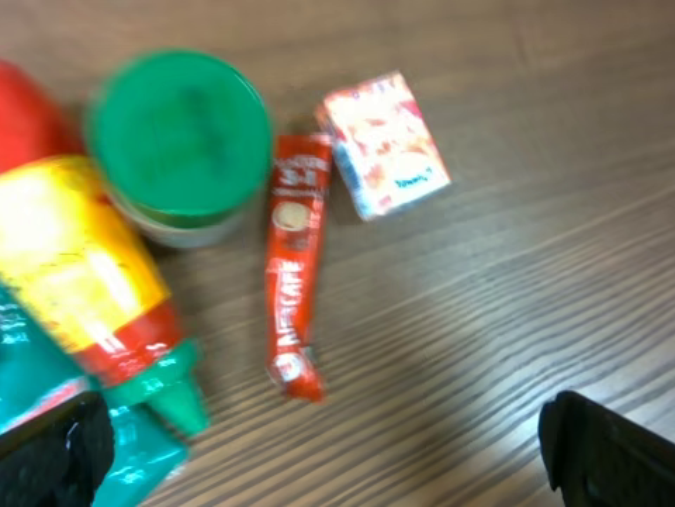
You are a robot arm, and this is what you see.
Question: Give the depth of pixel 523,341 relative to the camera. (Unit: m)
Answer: Somewhere near 0.304 m.

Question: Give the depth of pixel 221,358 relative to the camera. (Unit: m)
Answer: Somewhere near 0.243 m.

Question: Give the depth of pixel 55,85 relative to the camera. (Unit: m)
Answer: Somewhere near 0.236 m.

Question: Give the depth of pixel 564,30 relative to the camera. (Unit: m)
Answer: Somewhere near 0.357 m.

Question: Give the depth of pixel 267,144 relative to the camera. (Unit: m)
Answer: Somewhere near 0.181 m.

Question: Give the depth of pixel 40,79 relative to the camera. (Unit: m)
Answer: Somewhere near 0.235 m.

